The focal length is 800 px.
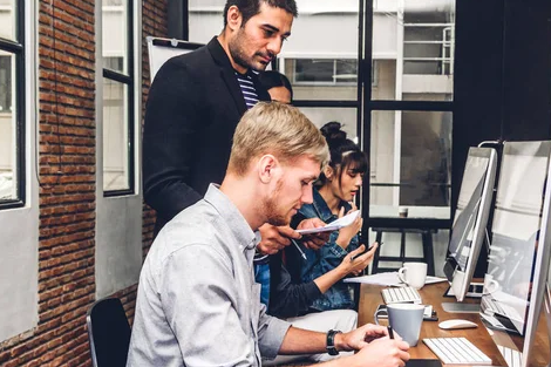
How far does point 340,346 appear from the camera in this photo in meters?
2.06

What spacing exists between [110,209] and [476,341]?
10.9ft

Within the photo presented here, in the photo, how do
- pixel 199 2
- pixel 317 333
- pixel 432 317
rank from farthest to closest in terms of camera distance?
pixel 199 2, pixel 432 317, pixel 317 333

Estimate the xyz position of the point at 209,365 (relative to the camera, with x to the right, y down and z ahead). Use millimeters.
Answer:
(-121, 333, 1460)

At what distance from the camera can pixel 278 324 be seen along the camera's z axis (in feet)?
6.87

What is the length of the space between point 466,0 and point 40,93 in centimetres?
340

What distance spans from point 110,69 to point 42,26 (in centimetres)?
115

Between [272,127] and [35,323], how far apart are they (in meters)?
2.86

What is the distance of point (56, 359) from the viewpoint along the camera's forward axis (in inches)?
172

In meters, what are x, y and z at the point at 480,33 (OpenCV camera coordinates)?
(1.55, -1.14, 6.06)

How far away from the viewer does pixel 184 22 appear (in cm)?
636

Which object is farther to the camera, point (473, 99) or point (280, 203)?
point (473, 99)

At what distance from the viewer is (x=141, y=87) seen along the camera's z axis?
19.1 ft

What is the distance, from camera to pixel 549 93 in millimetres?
6022

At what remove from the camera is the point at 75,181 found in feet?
15.1

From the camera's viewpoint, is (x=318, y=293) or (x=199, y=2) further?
(x=199, y=2)

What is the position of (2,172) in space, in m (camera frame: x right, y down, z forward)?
(-1.33, -0.05, 3.94)

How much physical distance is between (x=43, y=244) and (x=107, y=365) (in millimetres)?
2643

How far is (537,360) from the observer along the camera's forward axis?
2.07m

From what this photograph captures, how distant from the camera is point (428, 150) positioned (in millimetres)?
6127

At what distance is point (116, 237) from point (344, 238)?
2.32m

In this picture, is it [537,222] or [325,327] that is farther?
[325,327]

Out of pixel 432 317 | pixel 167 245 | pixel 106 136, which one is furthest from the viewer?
pixel 106 136
